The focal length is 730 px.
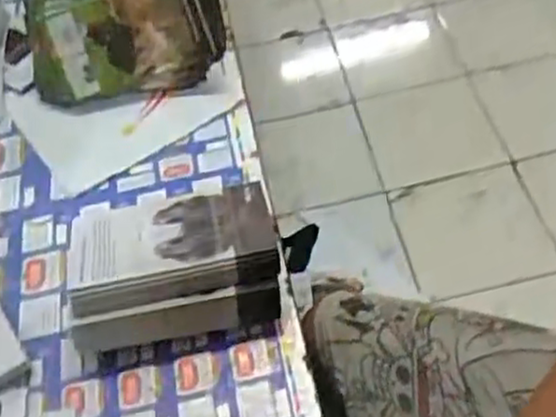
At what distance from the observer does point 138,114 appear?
84.7 cm

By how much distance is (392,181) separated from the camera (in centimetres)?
160.4

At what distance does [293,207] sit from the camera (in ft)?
5.364

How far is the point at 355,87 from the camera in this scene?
5.913 ft

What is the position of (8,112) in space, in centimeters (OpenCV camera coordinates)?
(-31.6, -11.3, 86.9)

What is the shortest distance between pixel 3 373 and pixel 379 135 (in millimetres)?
1190

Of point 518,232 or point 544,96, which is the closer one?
point 518,232

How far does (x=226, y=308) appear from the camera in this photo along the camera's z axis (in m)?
0.628

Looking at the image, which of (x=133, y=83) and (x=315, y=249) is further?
(x=315, y=249)

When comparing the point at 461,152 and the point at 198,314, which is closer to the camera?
the point at 198,314

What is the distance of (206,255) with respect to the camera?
2.024ft

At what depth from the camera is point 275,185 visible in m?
1.647

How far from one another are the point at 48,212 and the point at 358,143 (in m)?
1.032

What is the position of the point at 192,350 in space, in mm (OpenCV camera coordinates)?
(-76, 125, 645)

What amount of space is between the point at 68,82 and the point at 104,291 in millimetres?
339

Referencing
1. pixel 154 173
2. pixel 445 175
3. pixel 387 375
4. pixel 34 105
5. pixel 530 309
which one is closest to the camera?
pixel 387 375

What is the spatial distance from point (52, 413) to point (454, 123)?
1268mm

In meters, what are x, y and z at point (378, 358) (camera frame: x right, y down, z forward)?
(0.085, 0.126, 0.608)

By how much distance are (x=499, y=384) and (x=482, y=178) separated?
112.4 cm

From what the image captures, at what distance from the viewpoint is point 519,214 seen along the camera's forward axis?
155.3 cm

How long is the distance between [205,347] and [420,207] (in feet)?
3.345

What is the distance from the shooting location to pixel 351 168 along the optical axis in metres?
1.668

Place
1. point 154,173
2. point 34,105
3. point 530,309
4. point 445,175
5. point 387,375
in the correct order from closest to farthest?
point 387,375, point 154,173, point 34,105, point 530,309, point 445,175
